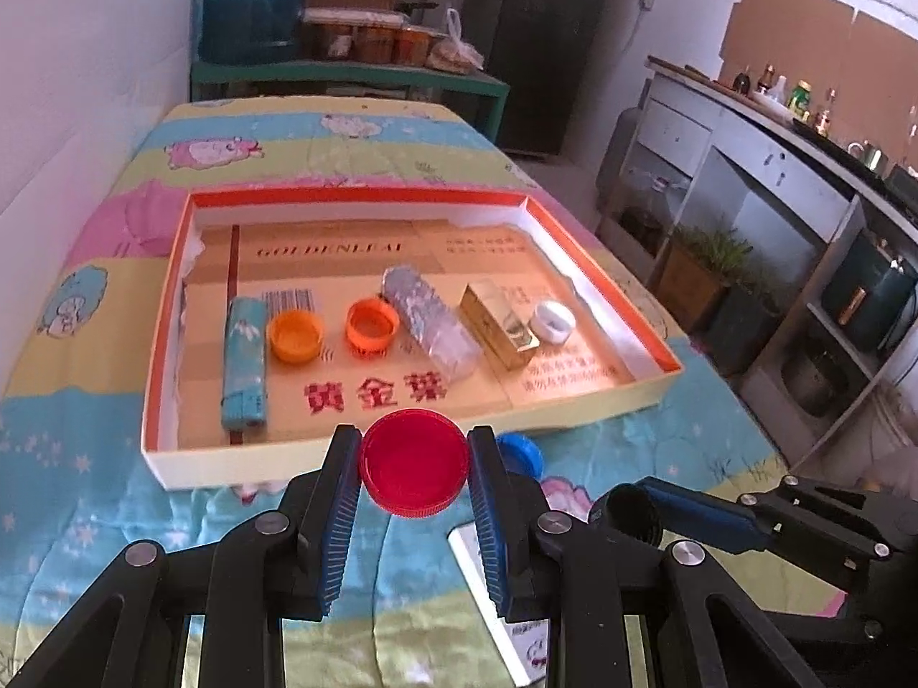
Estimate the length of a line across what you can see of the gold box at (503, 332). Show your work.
Physical size ≈ 6.3 cm
Opposite edges: (468, 284), (526, 364)
Apparent size = √((526 − 468)² + (364 − 284)²) = 99 px
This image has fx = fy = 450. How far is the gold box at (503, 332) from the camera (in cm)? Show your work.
Distance from the camera = focal length × physical size / apparent size = 450 × 6.3 / 99 = 28.6 cm
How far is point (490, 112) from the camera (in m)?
1.106
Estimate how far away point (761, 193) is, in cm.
115.2
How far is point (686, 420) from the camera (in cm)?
26.0
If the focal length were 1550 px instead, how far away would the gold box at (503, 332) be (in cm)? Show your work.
Distance from the camera = focal length × physical size / apparent size = 1550 × 6.3 / 99 = 98.6 cm
